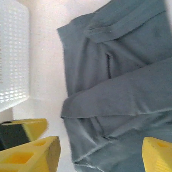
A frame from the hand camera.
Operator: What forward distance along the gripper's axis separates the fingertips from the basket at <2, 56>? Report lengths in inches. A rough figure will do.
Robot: 11in
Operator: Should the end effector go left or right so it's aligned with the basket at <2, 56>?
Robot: Left
